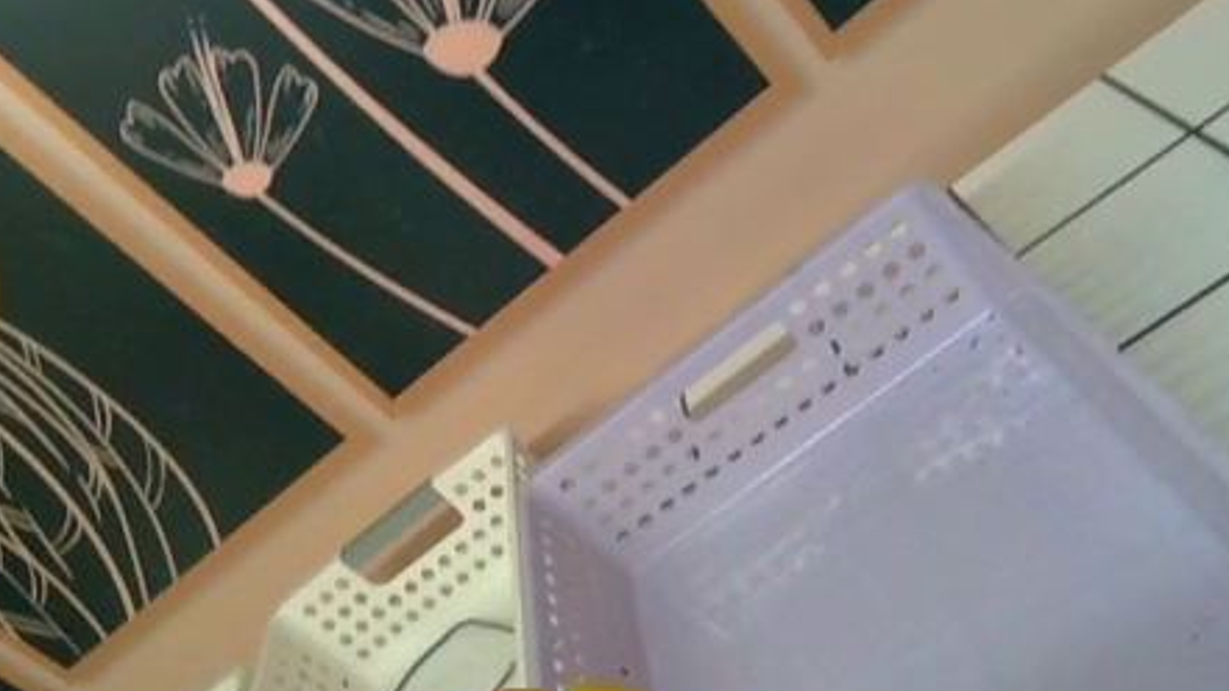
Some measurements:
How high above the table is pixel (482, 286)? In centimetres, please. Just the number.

10.4

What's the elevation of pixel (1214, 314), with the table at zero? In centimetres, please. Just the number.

0.0

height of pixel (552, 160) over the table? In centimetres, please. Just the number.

14.0

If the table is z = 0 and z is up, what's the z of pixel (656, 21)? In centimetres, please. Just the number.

16.8

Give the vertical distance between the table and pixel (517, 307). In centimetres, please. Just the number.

7.9

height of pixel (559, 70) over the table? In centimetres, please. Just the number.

18.0

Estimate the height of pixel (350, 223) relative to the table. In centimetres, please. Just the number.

18.6

